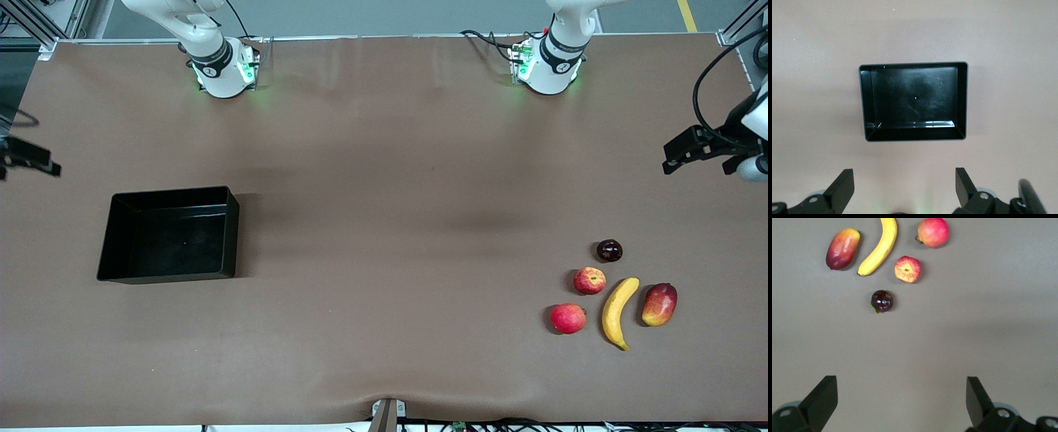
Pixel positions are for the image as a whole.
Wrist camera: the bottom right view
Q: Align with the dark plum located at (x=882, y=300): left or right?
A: Left
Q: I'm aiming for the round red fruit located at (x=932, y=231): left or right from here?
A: Right
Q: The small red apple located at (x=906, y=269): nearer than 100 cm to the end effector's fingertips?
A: Yes
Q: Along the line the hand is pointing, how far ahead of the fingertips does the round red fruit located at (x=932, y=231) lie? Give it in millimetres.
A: About 384 mm
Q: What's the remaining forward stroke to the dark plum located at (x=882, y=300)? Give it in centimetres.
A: About 41.5 cm
